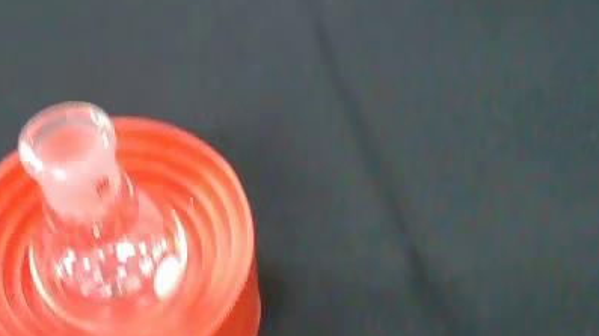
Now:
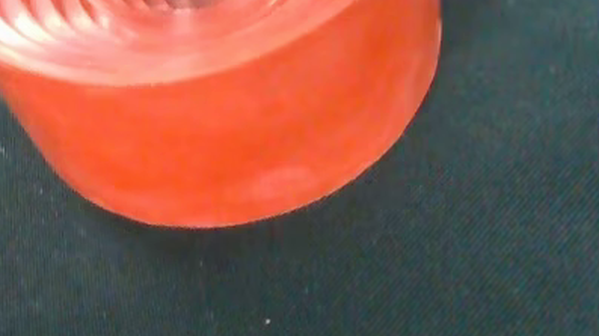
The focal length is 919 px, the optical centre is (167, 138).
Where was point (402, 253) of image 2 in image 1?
out of view
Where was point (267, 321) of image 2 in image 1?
out of view
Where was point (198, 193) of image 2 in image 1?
out of view
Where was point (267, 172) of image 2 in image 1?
out of view
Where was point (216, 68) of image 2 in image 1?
out of view
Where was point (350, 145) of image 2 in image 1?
out of view
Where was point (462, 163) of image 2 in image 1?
out of view
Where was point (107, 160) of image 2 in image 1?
out of view
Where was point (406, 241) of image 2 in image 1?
out of view
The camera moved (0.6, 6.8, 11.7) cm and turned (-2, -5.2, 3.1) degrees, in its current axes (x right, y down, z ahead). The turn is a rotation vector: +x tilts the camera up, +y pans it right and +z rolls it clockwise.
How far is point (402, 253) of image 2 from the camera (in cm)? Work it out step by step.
In image 1: out of view, so can't triangulate
Depth ≈ 16.9 cm
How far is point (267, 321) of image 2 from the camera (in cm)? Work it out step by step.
In image 1: out of view, so can't triangulate
Depth ≈ 16.8 cm
